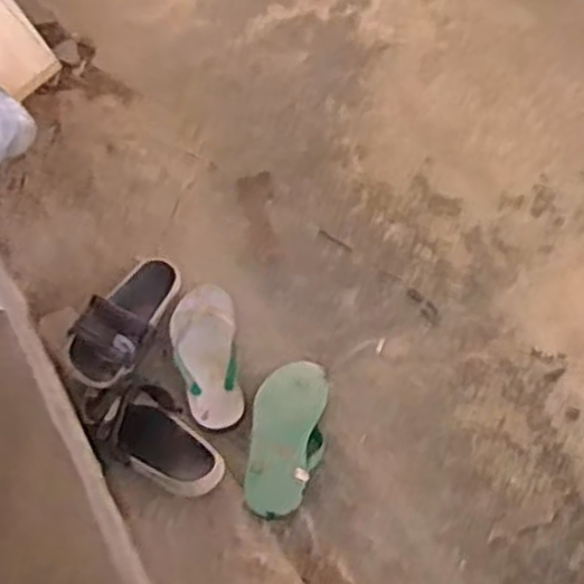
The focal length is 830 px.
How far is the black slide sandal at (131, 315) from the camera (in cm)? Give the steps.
Opposite edges: (157, 257), (82, 384)
True size ≈ 22.4 cm
Size in the image = √((157 - 82)² + (384 - 257)²) = 147 px
Depth = focal length × true size / size in the image = 830 × 22.4 / 147 = 126.5 cm
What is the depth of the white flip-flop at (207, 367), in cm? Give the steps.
Opposite edges: (199, 285), (215, 431)
True size ≈ 22.4 cm
Size in the image = √((215 - 199)² + (431 - 285)²) = 147 px
Depth = focal length × true size / size in the image = 830 × 22.4 / 147 = 126.5 cm
